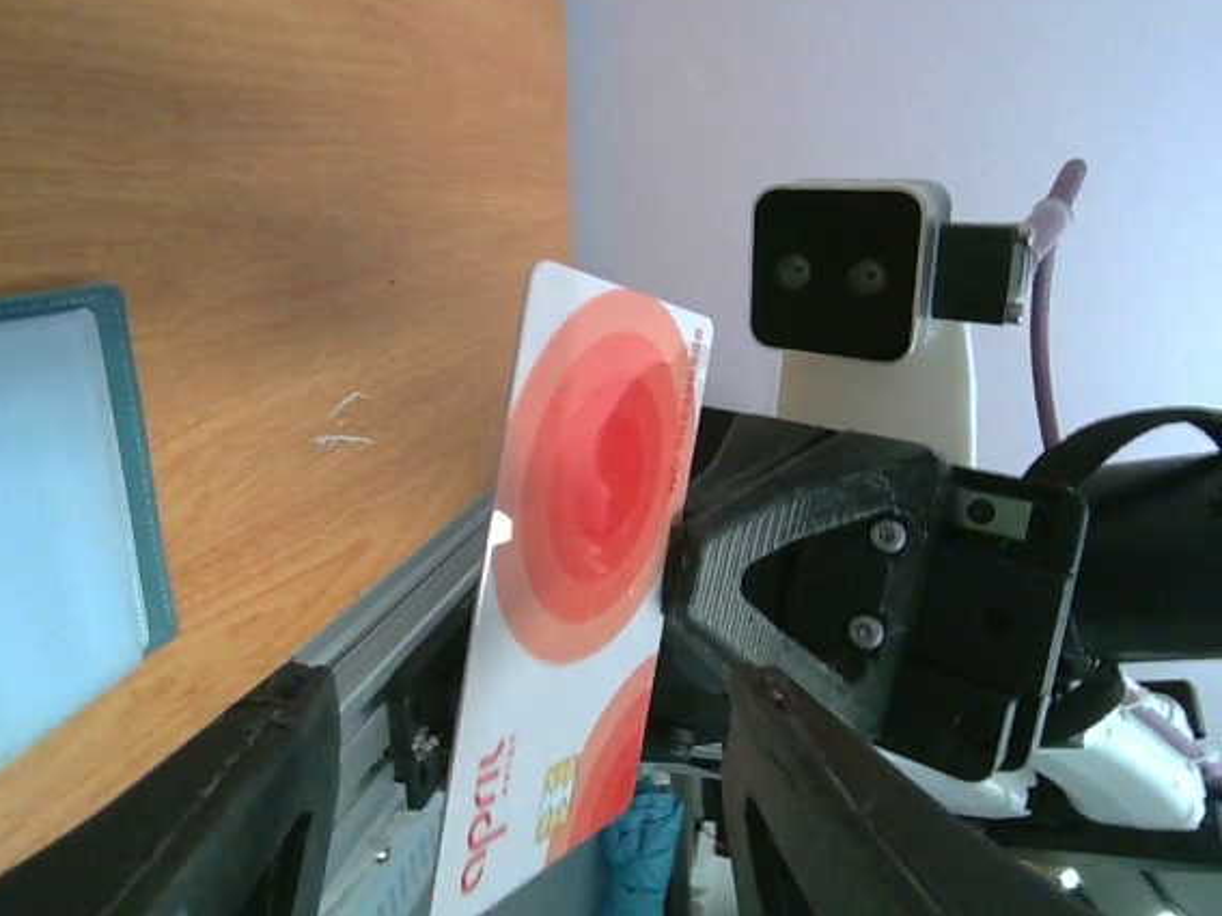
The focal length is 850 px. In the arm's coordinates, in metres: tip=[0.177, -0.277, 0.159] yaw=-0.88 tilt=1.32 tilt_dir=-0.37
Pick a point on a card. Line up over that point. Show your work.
Card: at (611, 358)
Going straight down, the gripper lands at: (462, 703)
Gap right in the image ≈ 0.020 m
Gap up in the image ≈ 0.042 m
Image right, in the arm's axes = (cos(yaw), sin(yaw)) = (cos(-0.88), sin(-0.88)) = (0.637, -0.771)
Image up, in the arm's axes = (-sin(yaw), cos(yaw)) = (0.771, 0.637)
Move = gap right × image right + gap up × image up = 0.020 × (0.637, -0.771) + 0.042 × (0.771, 0.637) = (0.045, 0.011) m
New position = tip + move = (0.177, -0.277) + (0.045, 0.011) = (0.222, -0.266) m
Distance to move = √(0.045² + 0.011²) = 0.046 m
Lined up before moving (within 0.02 m)? 0.046 ≥ 0.02, so no
